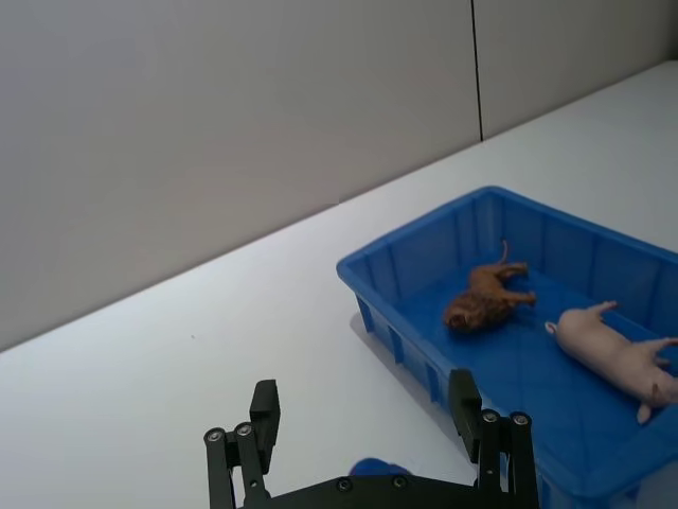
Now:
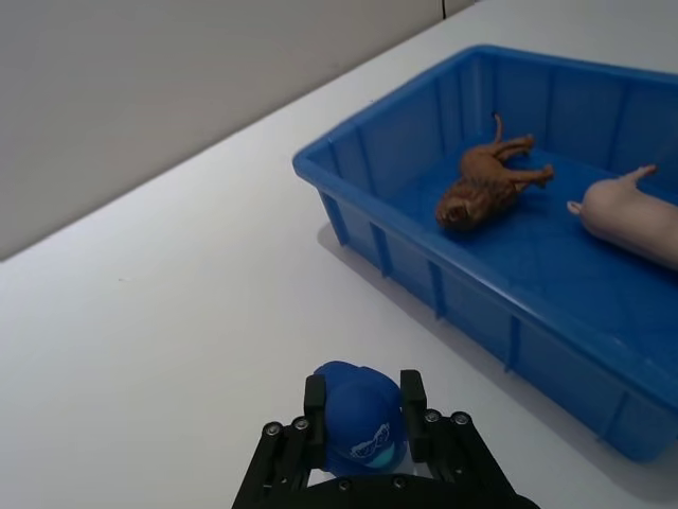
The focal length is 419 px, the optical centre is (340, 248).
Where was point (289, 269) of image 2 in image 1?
[324, 347]
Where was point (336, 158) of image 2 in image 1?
[369, 266]
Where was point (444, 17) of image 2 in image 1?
[481, 139]
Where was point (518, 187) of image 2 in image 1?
[511, 304]
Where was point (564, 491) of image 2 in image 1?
out of view
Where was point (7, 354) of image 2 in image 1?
[101, 385]
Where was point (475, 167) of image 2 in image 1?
[477, 284]
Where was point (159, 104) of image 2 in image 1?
[238, 196]
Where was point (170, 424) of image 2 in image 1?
hidden
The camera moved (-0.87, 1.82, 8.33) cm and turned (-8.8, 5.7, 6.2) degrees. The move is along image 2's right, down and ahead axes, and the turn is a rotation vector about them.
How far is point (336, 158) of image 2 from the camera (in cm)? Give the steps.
Same point in image 1: (369, 266)
Lens distortion: small
With the camera's turn undone = (369, 266) rotated by (8.8, -5.7, -6.2) degrees = (326, 201)
Parallax in y = 201 - 158 = 43 px
Pixels from centre = 201 - 248 = -47 px
Depth = (focal length × move down - pixels from centre × move ahead) / parallax = (419 × 1.82 - (-47) × 8.33) / 43 = (762.58 - (-391.51)) / 43 = 1154.09 / 43 = 26.8 cm
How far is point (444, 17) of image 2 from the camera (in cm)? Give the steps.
Same point in image 1: (481, 139)
Lens distortion: small
With the camera's turn undone = (481, 139) rotated by (8.8, -5.7, -6.2) degrees = (426, 58)
Parallax in y = 58 - 17 = 41 px
Pixels from centre = 58 - 248 = -190 px
Depth = (focal length × move down - pixels from centre × move ahead) / parallax = (419 × 1.82 - (-190) × 8.33) / 41 = (762.58 - (-1582.7)) / 41 = 2345.28 / 41 = 57.2 cm
